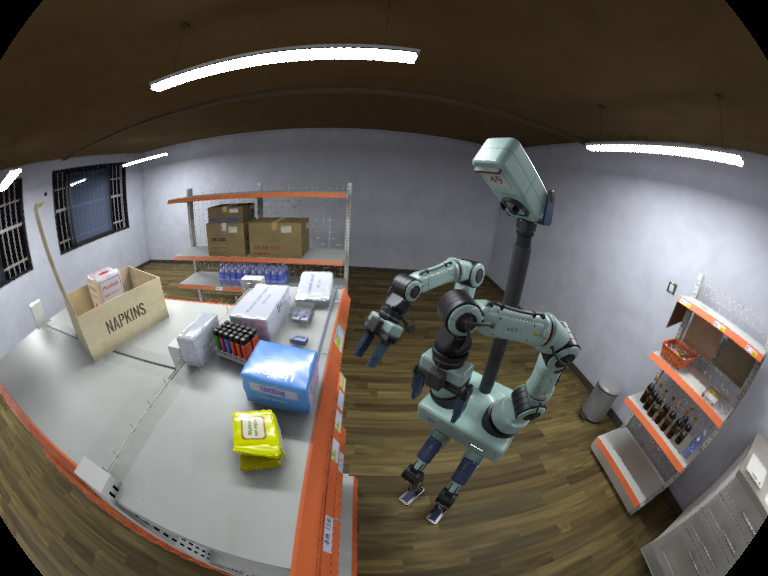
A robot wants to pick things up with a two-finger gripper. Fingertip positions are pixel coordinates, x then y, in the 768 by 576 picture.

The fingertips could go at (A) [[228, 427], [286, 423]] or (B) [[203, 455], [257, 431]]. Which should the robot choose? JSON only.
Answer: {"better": "A", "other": "finger_hits_object"}

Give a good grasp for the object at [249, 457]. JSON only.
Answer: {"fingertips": [[230, 445], [289, 438]]}

